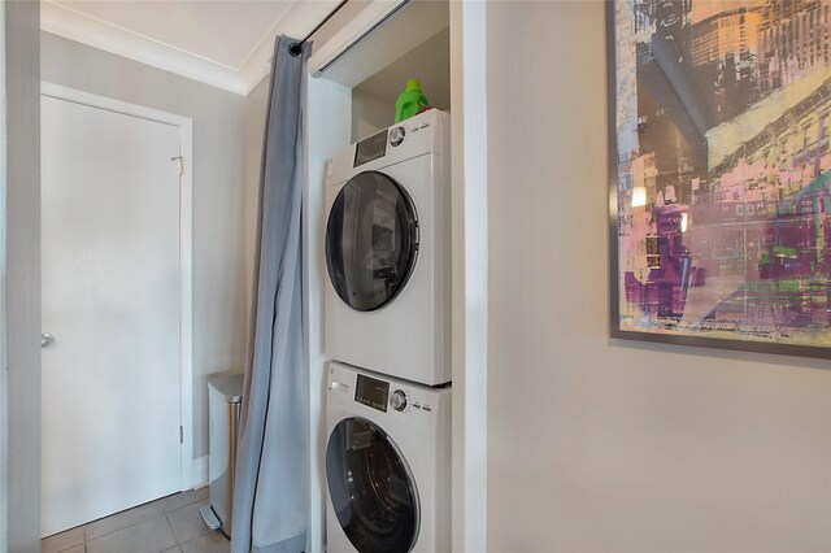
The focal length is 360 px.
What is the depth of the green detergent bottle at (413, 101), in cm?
144.4
